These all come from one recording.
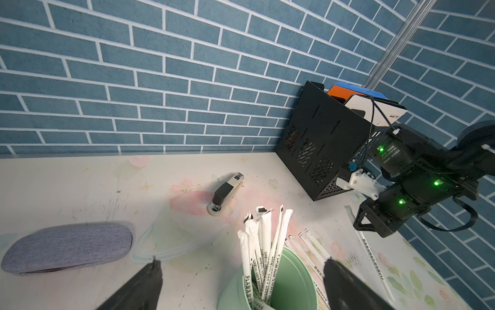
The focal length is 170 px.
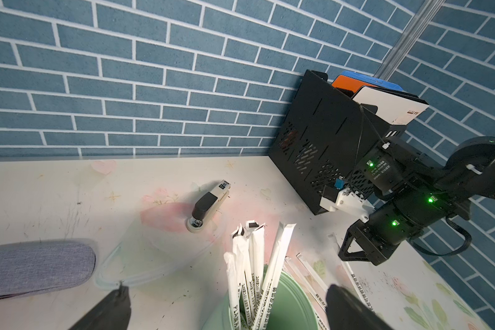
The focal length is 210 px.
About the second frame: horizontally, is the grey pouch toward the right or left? left
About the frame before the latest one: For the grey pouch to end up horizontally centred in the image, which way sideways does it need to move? right
